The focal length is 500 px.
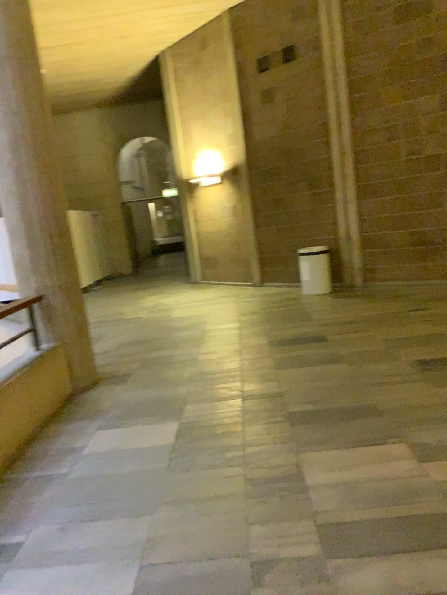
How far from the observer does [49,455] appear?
10.7ft

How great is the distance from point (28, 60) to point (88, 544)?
3.75 meters

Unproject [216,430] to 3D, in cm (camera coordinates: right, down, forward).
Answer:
(-4, 92, 328)

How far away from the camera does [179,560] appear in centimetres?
207

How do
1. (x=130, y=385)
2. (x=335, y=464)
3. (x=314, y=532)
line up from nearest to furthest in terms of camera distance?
(x=314, y=532) < (x=335, y=464) < (x=130, y=385)

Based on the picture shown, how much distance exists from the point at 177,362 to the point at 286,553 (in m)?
2.98

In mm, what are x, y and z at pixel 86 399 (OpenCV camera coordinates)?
(-1158, 926, 4219)

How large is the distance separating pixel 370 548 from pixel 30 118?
3898 millimetres

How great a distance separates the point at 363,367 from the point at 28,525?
2731 mm

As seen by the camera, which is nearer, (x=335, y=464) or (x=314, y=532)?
(x=314, y=532)

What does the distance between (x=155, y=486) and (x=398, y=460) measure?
4.26 feet

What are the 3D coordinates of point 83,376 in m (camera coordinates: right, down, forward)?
(-1.26, 0.78, 4.50)

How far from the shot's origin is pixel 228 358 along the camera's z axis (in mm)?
4832

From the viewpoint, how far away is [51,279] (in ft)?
14.1

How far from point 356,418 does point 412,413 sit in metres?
0.35

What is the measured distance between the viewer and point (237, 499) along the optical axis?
8.06ft

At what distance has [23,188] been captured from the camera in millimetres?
4078

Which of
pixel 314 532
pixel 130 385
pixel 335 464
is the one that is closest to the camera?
pixel 314 532

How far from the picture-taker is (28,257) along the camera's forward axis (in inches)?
164

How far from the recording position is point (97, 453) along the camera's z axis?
318cm

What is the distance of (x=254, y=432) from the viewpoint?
3.18 meters
